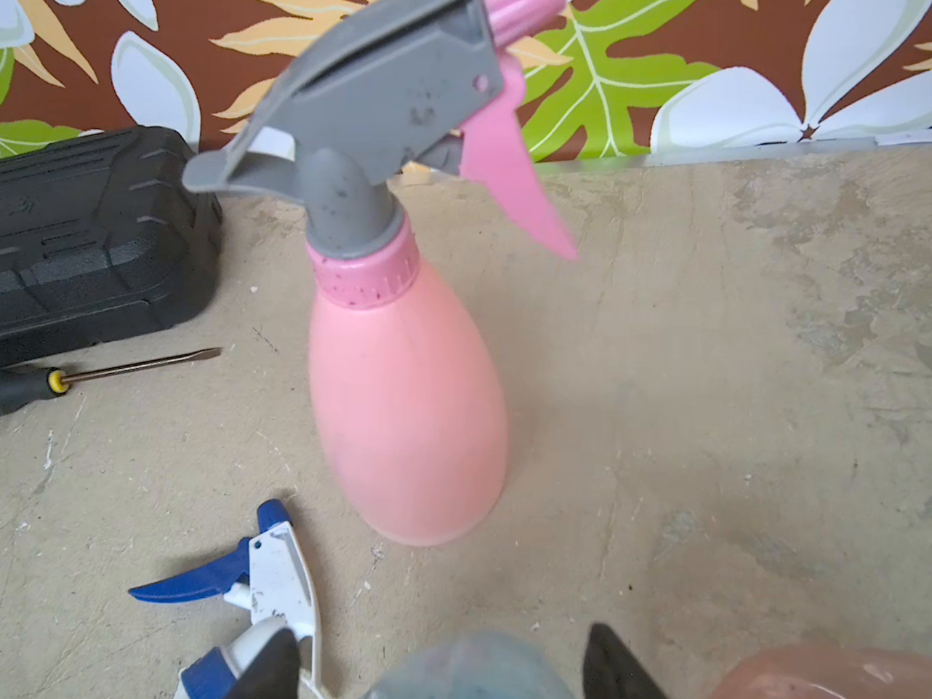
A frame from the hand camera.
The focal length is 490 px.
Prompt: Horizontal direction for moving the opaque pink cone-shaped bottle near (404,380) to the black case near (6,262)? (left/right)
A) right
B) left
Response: B

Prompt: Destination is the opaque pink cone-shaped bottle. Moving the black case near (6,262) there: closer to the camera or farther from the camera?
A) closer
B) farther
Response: A

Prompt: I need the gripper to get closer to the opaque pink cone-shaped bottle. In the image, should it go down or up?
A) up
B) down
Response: A

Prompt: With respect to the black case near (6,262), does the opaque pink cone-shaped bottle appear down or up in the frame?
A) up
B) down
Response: B

